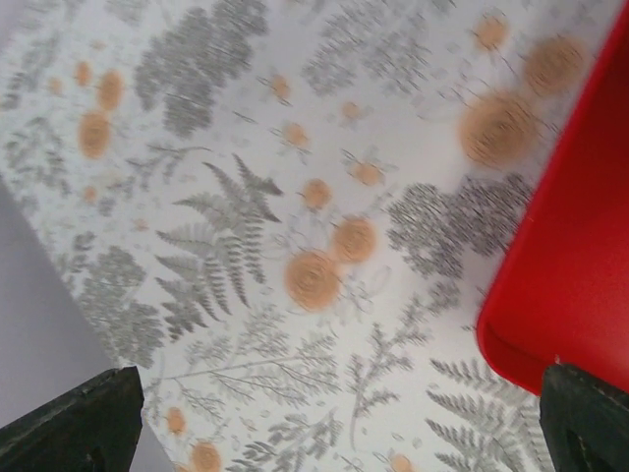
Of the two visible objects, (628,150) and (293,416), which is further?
(293,416)

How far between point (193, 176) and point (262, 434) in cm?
19.7

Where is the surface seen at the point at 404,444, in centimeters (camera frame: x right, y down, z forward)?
(5.6, 13.0, 26.3)

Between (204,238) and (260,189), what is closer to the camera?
(260,189)

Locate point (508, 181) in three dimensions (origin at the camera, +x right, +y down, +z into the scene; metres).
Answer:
(0.107, -0.030, 0.229)

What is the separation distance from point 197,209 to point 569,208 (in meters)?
0.248

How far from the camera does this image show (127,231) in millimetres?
360

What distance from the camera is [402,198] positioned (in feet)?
0.838

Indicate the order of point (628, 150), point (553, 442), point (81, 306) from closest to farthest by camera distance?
point (553, 442)
point (628, 150)
point (81, 306)

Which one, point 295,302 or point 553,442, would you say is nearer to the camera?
point 553,442

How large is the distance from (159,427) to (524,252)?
0.312m

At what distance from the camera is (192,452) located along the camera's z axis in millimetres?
341

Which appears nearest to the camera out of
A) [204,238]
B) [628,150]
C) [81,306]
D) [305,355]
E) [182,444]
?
[628,150]

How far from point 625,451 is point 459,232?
0.602ft

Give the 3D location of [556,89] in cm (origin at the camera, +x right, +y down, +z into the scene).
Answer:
(12.7, -7.6, 21.6)

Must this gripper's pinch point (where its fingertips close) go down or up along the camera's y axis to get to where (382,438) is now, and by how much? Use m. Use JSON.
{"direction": "down", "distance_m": 0.095}

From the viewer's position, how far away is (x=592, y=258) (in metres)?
0.211

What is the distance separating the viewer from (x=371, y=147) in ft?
0.861

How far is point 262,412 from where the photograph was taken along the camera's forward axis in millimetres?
309

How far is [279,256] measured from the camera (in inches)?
11.64

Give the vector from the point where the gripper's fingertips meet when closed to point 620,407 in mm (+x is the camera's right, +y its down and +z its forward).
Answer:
(44, -6, -28)

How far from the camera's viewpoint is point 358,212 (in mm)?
268

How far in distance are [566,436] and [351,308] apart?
7.66 inches

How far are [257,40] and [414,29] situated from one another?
0.359ft

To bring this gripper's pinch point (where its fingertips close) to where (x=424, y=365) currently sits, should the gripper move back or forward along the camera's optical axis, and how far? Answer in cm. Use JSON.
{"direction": "forward", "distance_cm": 16.0}

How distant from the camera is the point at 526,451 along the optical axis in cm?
23.2

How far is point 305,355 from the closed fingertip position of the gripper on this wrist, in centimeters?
20.2
